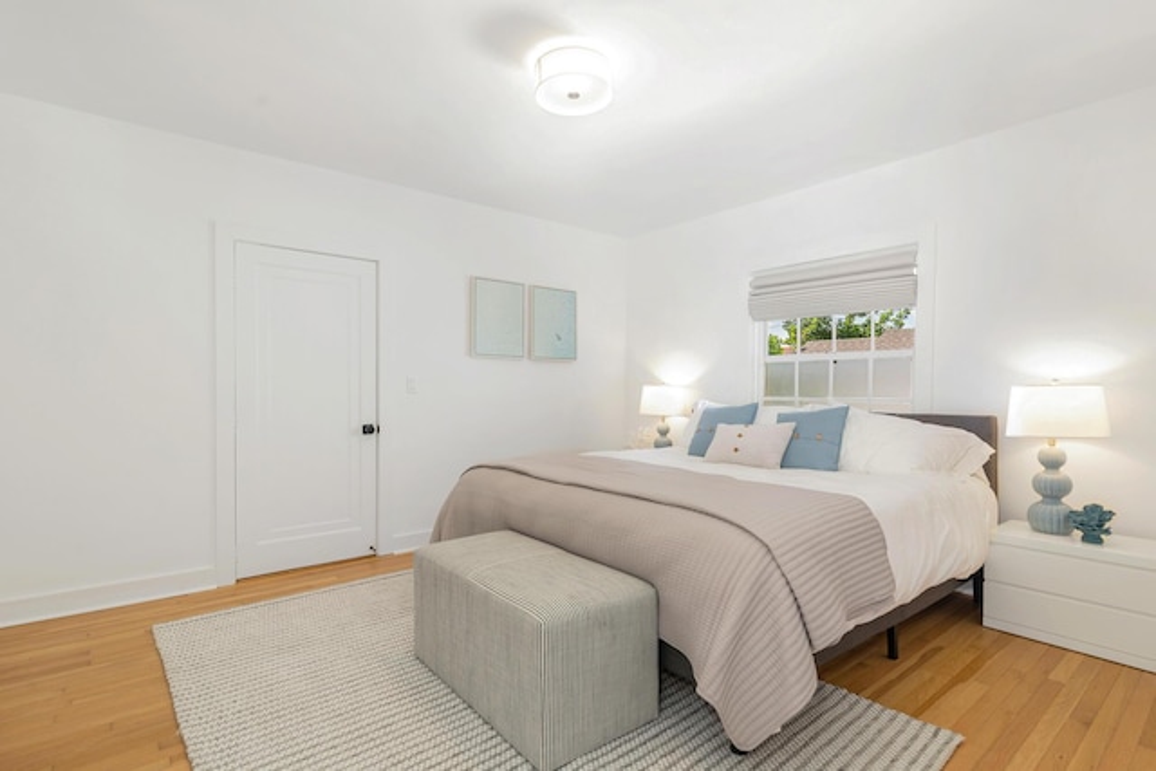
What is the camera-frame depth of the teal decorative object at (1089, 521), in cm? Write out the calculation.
Edge pixels: (1068, 515), (1115, 515)
Real span across the view ~ 19.7 cm
Apparent span = 1115 - 1068 = 47 px
Focal length ~ 570 px
Distance = focal length * real span / apparent span = 570 * 19.7 / 47 = 238.9 cm
